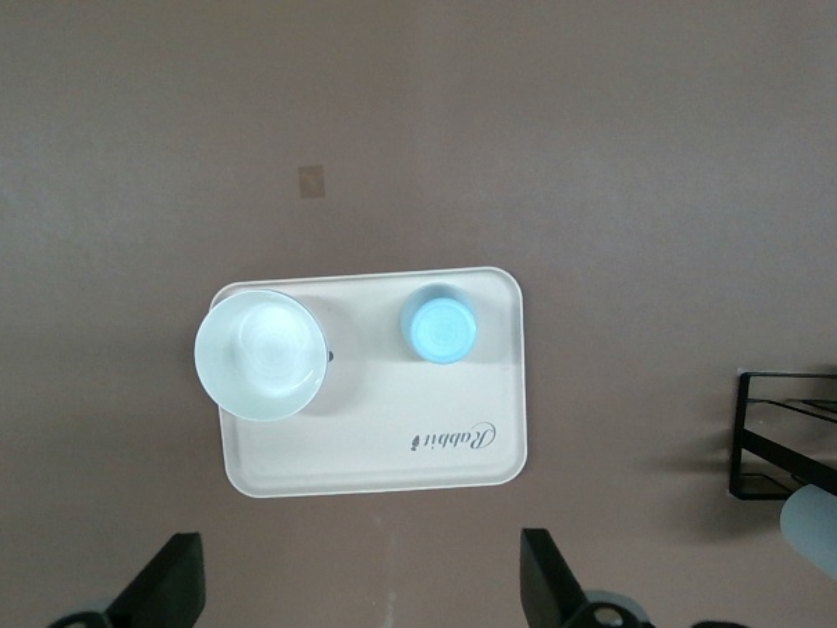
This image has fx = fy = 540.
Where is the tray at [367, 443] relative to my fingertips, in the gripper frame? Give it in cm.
It's 2cm to the left, 8cm down and 38cm forward in the gripper's frame.
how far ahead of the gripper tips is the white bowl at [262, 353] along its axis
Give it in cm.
It's 35cm.
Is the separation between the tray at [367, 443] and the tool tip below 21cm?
no
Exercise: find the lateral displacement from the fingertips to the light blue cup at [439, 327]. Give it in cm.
Best guess: 4cm to the right.
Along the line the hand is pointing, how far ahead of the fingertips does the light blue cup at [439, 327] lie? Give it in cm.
The light blue cup at [439, 327]: 26cm.
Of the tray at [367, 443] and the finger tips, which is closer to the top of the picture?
The tray at [367, 443] is nearer the top of the picture than the finger tips.
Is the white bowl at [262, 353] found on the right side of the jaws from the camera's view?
no
